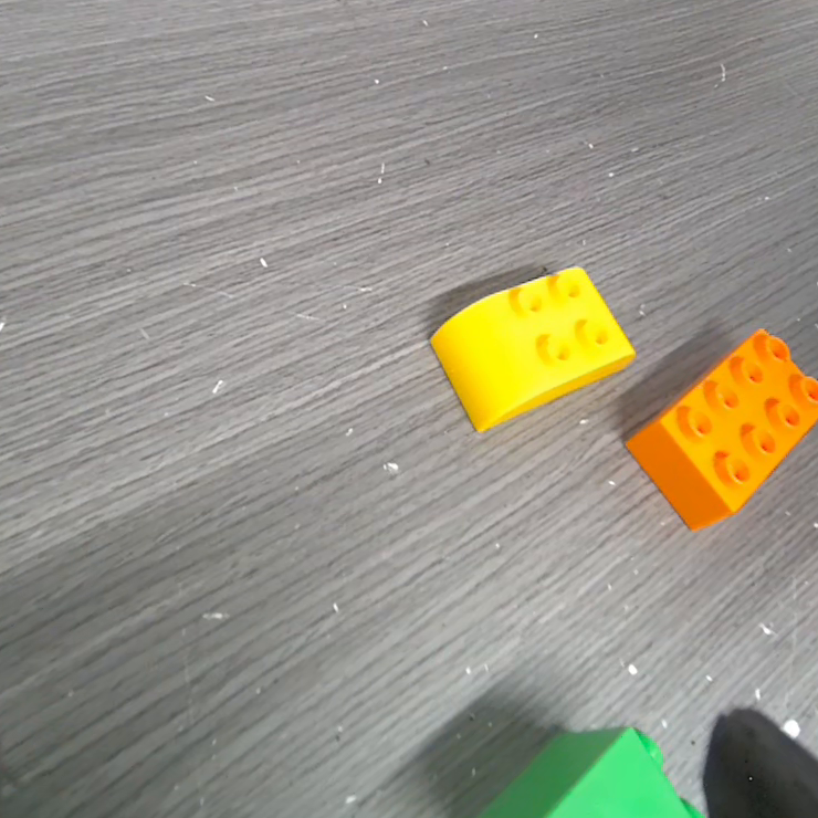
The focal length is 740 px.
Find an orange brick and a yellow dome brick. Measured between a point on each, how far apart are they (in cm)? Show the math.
Orange brick: at (729, 426), depth ≈ 22.5 cm
Yellow dome brick: at (527, 346), depth ≈ 22.0 cm
Offset across the image ≈ 6.6 cm
Depth offset = 22.5 - 22.0 = 0.5 cm
Straight-line distance = √(offset across the image² + depth offset²) = √(6.6² + 0.5²) = 6.6 cm
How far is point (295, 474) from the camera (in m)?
0.202
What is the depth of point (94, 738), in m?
0.160
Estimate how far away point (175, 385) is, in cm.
20.3
